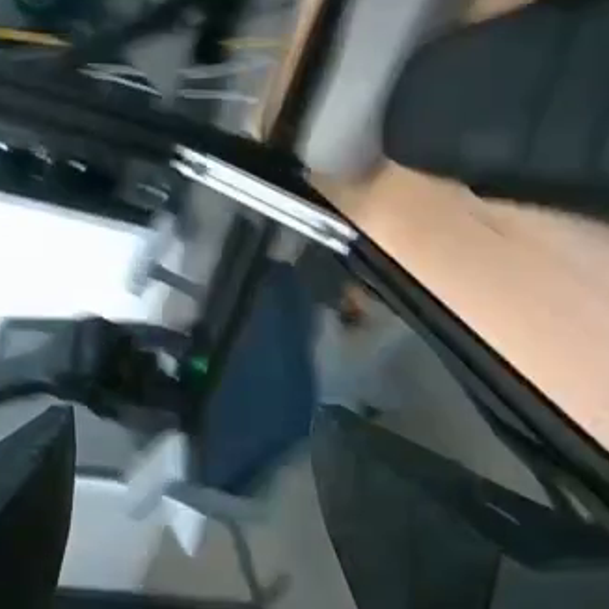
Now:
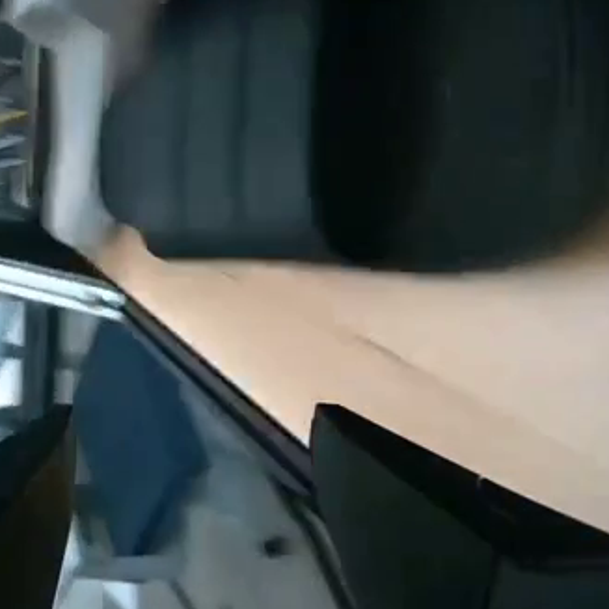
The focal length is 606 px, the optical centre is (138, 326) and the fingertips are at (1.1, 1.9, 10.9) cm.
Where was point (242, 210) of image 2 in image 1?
[599, 157]
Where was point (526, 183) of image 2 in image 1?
out of view
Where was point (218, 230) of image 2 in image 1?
[564, 171]
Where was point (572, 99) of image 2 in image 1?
out of view
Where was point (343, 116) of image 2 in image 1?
out of view
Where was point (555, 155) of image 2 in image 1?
out of view
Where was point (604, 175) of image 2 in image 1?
out of view
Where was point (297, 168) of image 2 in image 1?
out of view
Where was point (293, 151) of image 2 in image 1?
out of view
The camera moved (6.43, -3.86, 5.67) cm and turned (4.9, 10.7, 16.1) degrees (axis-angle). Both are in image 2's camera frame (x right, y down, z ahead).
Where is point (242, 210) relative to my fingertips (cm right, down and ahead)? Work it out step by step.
Same point in image 1: (599, 157)
Lens distortion: small
Corrected for the turn = (599, 157) rotated by (-4.9, -10.7, -16.1) degrees = (386, 135)
Parallax in x = 386 - 242 = 144 px
Pixels from centre = 386 - 138 = 248 px
Depth = (focal length * move right - pixels from centre * move ahead) / parallax = (606 * 6.43 - 248 * 5.67) / 144 = (3896.58 - 1406.16) / 144 = 2490.42 / 144 = 17.3 cm
Right of the camera = (x - centre x) * depth / focal length = (242 - 138) * 17.3 / 606 = 3.0 cm
Down from the camera = (y - centre y) * depth / focal length = (210 - 326) * 17.3 / 606 = -3.3 cm
Offset = (right, down, depth) - fingertips = (3.0, -3.3, 17.3) - (1.1, 1.9, 10.9) = (1.9, -5.2, 6.4) cm
Between the fingers? no
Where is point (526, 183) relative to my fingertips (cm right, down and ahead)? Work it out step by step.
Same point in image 1: out of view, so can't triangulate
Depth by eye: about 13.5 cm
Right of the camera = (x - centre x) * depth / focal length = (526 - 138) * 13.5 / 606 = 8.6 cm
Down from the camera = (y - centre y) * depth / focal length = (183 - 326) * 13.5 / 606 = -3.2 cm
Offset = (right, down, depth) - fingertips = (8.6, -3.2, 13.5) - (1.1, 1.9, 10.9) = (7.5, -5.1, 2.6) cm
Between the fingers? no
